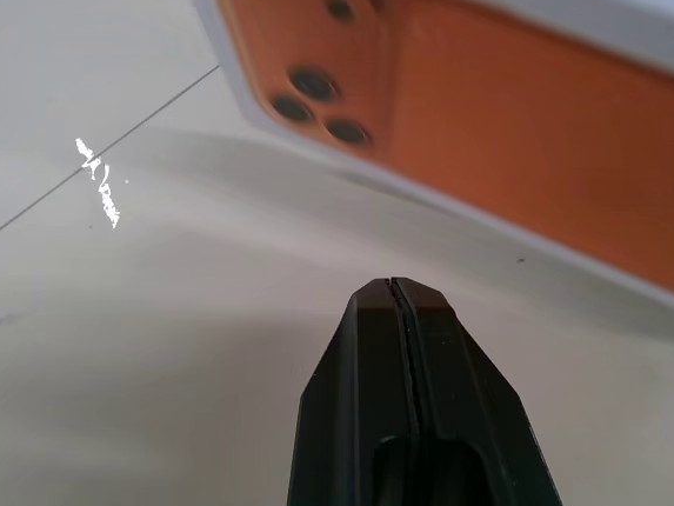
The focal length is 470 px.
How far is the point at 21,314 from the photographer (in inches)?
5.06

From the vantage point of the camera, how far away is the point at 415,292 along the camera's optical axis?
3.36 inches

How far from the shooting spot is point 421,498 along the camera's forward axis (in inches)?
2.48

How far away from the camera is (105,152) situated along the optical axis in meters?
0.166

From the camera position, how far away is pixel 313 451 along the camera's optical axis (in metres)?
0.060

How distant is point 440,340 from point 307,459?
26mm

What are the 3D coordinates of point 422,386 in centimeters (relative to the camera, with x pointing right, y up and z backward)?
(1.2, -1.8, -6.3)

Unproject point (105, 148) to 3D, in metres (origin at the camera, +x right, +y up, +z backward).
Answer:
(-0.082, 0.037, -0.164)

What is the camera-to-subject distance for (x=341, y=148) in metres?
0.125

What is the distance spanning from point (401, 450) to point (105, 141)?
15.1cm

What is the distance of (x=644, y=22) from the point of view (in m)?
0.065

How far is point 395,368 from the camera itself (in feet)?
0.219

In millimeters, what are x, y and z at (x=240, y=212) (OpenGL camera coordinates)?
(-30, 13, -147)

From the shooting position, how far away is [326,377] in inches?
2.76
